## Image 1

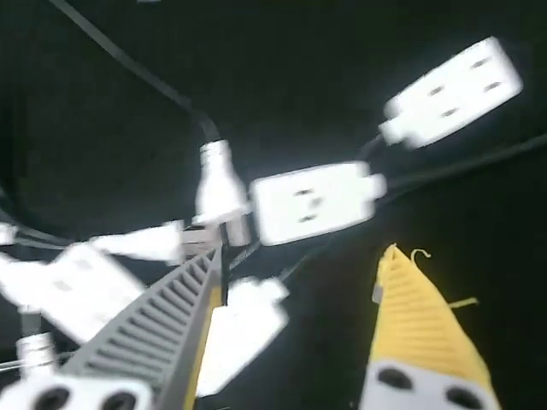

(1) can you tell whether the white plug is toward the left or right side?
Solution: Right
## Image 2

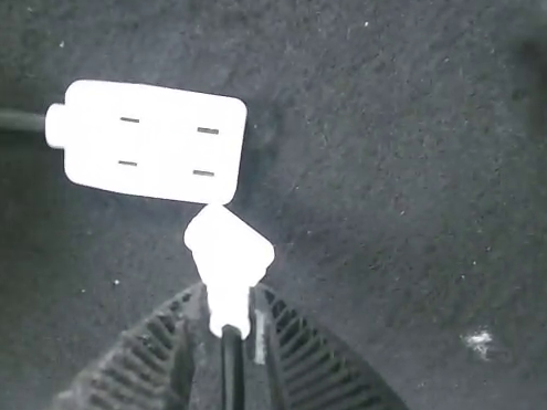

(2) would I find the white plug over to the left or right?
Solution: Left
